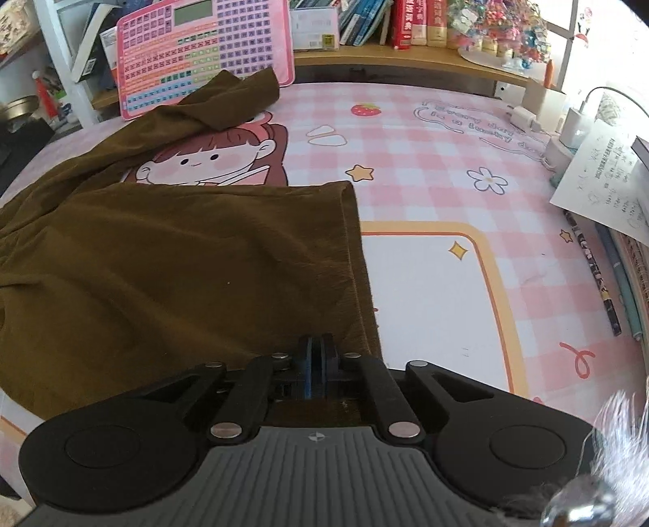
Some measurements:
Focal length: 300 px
Out of the trouser leg located at (182, 263) and the pink toy keyboard tablet located at (202, 52), closest to the camera is the trouser leg.
Relative to the camera, the point at (133, 300) sits at a depth of 6 inches.
The distance between the lens and the point at (389, 228) is 9 inches.
Seen from the camera, the point at (71, 305) lies at a depth of 6 inches.
